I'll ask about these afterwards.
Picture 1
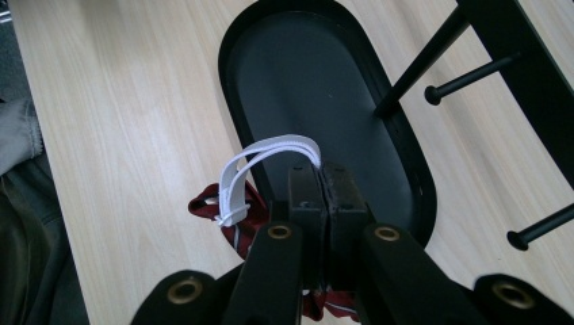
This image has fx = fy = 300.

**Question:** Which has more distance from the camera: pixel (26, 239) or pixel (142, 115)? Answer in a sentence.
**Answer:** Pixel (26, 239), it's more distant.

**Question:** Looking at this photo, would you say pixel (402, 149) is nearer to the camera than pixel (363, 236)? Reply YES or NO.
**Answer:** NO

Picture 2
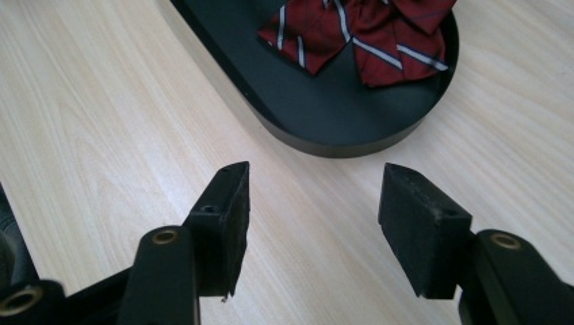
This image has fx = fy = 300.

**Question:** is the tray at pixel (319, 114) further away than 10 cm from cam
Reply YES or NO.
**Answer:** YES

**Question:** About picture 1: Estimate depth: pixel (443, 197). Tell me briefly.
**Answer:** 29.7 cm from the camera.

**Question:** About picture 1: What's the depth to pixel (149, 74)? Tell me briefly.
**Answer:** 32.4 cm or so.

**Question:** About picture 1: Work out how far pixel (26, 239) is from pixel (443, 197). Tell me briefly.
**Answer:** approx 50.0 cm

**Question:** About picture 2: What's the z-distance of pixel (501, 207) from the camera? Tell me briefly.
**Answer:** 19.0 cm, roughly.

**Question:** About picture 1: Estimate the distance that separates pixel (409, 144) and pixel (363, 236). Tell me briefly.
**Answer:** Straight line: 24.6 cm.

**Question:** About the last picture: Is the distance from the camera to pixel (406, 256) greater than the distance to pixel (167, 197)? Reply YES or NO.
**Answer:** NO

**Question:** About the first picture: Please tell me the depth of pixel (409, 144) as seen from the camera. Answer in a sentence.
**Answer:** It's 29.1 cm away.

